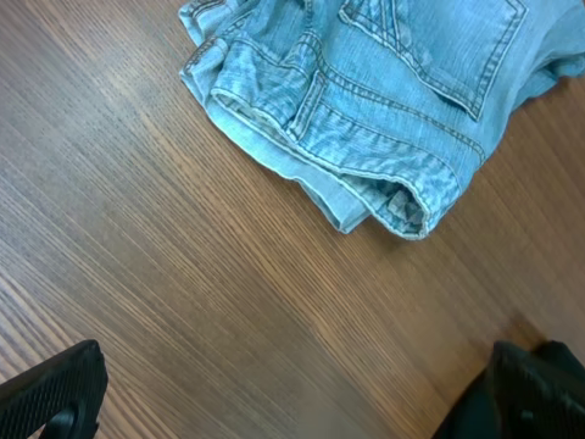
Input: Pick the nearer of the surface at (340, 49) and the surface at (495, 326). Format: JSON
Output: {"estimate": "surface at (340, 49)"}
Input: From the viewpoint of this shot, is the surface at (266, 101) under 190 millimetres away? Format: JSON
Output: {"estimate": false}
Input: Compute the depth of the surface at (139, 338) in camera coordinates. Measure in mm. Format: JSON
Output: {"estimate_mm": 274}
Input: Work out how far the surface at (285, 337) is from the camera's viewpoint. Measure in mm. Format: JSON
Output: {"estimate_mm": 302}
